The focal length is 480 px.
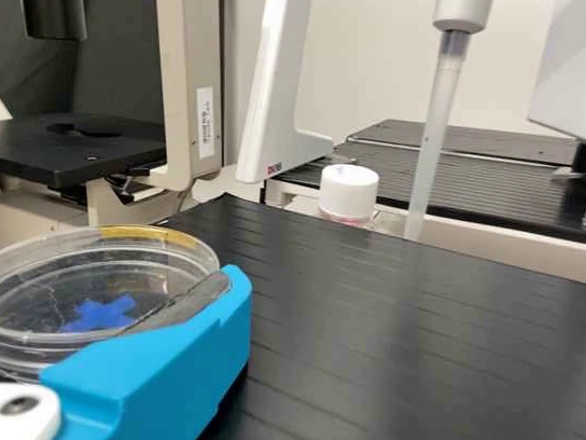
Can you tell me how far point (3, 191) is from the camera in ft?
1.544

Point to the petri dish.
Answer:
[17,285]

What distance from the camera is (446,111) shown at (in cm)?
31.5

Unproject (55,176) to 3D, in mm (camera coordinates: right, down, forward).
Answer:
(-164, -30, 338)

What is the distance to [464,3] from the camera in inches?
11.49

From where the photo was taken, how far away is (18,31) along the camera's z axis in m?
0.961

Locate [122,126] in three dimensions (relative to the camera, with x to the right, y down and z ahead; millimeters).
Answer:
(-170, -93, 489)

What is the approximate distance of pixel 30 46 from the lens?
3.235 ft

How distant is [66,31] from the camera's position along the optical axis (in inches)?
16.98

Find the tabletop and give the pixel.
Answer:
(437, 340)

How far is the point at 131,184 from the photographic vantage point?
1.278 feet

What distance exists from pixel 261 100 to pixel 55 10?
0.662 ft

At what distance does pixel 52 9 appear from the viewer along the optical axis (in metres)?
0.420

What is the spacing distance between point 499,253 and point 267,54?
0.743ft
